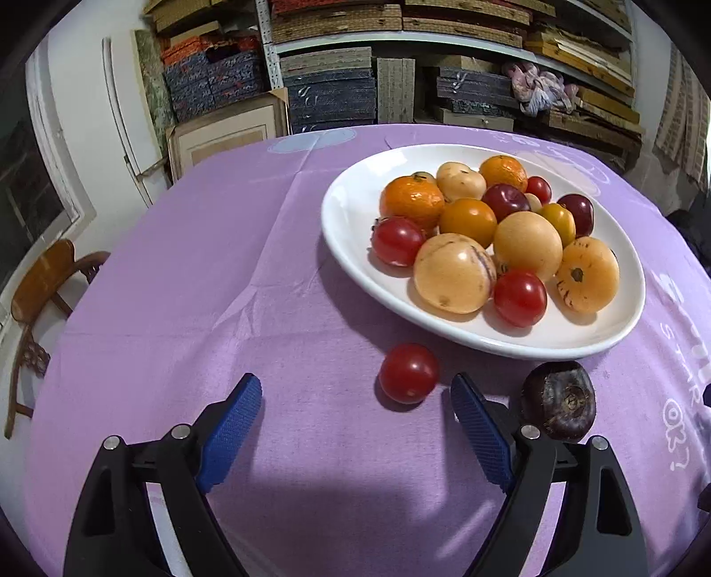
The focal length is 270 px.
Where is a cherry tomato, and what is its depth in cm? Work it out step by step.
Pixel: (408, 375)
Endpoints: (387, 395), (430, 352)
Span in the image = sqrt((430 - 387)**2 + (395 - 352)**2) = 61 px
Physical span ~ 2.7 cm
Distance from the camera = focal length * physical span / span in the image = 270 * 2.7 / 61 = 12.0 cm
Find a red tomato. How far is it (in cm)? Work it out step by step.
Pixel: (396, 239)
Endpoints: (385, 262), (407, 219)
Span in the image = sqrt((407 - 385)**2 + (262 - 219)**2) = 48 px
Physical span ~ 2.9 cm
Distance from the camera = focal length * physical span / span in the image = 270 * 2.9 / 48 = 16.3 cm
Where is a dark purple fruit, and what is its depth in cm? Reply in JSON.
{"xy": [559, 393], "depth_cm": 9.4}
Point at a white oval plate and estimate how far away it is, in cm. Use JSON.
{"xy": [564, 335], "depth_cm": 12.6}
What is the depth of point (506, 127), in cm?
93.3
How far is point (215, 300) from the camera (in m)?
0.183
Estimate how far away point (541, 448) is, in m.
0.059
